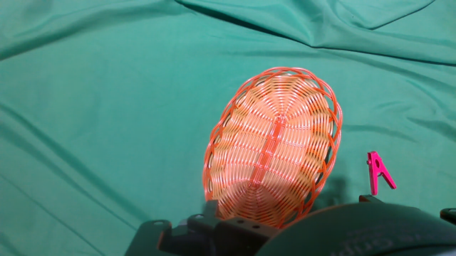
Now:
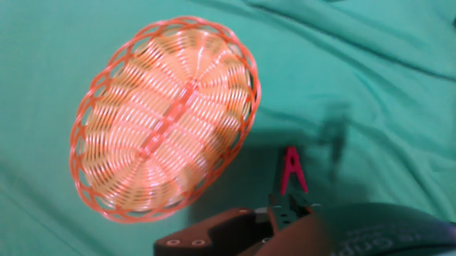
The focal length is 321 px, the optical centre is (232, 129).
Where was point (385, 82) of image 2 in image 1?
[435, 82]
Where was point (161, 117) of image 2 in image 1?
[261, 151]
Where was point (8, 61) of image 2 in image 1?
[135, 134]
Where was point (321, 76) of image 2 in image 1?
[382, 89]
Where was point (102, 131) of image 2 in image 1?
[220, 171]
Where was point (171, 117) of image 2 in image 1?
[268, 149]
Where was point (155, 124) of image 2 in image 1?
[257, 157]
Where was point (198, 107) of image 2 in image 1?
[288, 136]
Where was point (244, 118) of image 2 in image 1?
[330, 135]
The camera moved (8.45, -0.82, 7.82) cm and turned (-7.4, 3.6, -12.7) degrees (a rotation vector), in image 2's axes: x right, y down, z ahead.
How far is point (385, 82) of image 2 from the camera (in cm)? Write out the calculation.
Match in image 1: (435, 82)
Lens distortion: small
Corrected for the turn = (435, 82) rotated by (7.4, -3.6, 12.7) degrees = (421, 85)
Disparity in x = 421 - 385 = 36 px
Pixels from centre = 421 - 232 = 189 px
Depth = (focal length * move right - pixels from centre * move ahead) / disparity = (321 * 8.45 - 189 * 7.82) / 36 = (2712.45 - 1477.98) / 36 = 1234.47 / 36 = 34.3 cm
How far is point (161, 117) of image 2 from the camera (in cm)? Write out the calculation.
Match in image 1: (261, 151)
Lens distortion: small
Corrected for the turn = (261, 151) rotated by (7.4, -3.6, 12.7) degrees = (240, 113)
Disparity in x = 240 - 161 = 79 px
Pixels from centre = 240 - 232 = 8 px
Depth = (focal length * move right - pixels from centre * move ahead) / disparity = (321 * 8.45 - 8 * 7.82) / 79 = (2712.45 - 62.56) / 79 = 2649.89 / 79 = 33.5 cm
